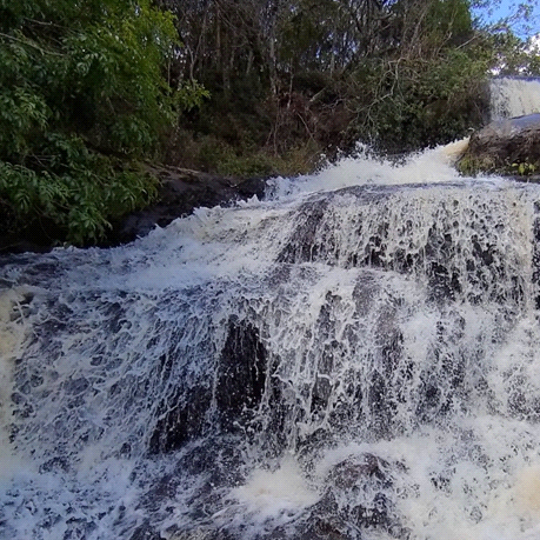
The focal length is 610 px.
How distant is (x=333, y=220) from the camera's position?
19.8 feet

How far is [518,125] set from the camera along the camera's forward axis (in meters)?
9.65

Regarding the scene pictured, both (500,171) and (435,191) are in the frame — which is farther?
(500,171)

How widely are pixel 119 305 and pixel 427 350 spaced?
2707 mm

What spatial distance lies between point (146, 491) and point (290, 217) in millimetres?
3258

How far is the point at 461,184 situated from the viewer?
6.60 metres

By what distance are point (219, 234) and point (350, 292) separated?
2.33 meters

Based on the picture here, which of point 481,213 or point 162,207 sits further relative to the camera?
point 162,207

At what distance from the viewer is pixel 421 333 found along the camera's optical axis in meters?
4.59

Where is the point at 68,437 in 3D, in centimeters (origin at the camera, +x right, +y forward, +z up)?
(-157, 482, -132)

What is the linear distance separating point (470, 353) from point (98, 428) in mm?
2977

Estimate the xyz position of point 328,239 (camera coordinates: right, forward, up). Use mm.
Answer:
(580, 5958, 288)

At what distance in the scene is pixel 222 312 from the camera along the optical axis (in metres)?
5.03

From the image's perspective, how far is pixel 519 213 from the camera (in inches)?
210

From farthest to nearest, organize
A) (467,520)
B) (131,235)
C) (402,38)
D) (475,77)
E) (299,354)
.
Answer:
(402,38)
(475,77)
(131,235)
(299,354)
(467,520)

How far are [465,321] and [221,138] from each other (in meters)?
8.83

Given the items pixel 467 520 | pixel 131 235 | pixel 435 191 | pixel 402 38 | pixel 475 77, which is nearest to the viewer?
pixel 467 520

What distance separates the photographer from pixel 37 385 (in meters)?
5.09

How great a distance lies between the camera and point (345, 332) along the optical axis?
4.66 m

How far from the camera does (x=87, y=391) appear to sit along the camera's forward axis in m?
5.00

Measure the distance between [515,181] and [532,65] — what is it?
11.1 metres

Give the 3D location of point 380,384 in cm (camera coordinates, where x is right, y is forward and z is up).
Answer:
(83, 442, -85)

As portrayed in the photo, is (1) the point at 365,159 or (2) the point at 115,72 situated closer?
(2) the point at 115,72
